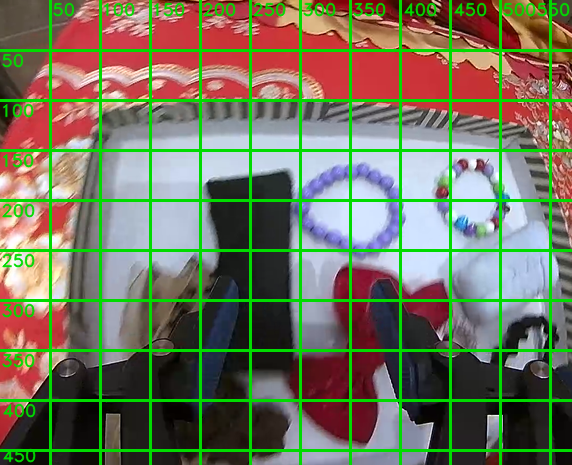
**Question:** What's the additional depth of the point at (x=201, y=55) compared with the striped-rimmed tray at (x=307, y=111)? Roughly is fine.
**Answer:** 2 inches

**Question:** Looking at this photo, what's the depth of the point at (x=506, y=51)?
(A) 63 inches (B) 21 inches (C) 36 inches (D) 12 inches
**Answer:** (D) 12 inches

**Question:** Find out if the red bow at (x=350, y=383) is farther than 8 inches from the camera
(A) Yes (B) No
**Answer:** (B) No

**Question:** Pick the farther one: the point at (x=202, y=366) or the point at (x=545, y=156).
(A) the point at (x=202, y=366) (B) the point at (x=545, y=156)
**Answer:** (B) the point at (x=545, y=156)

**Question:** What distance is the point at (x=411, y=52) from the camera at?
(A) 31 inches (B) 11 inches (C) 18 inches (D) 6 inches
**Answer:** (B) 11 inches

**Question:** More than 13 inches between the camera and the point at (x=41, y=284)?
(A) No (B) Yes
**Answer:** (A) No

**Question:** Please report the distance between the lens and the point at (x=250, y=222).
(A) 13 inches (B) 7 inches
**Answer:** (B) 7 inches

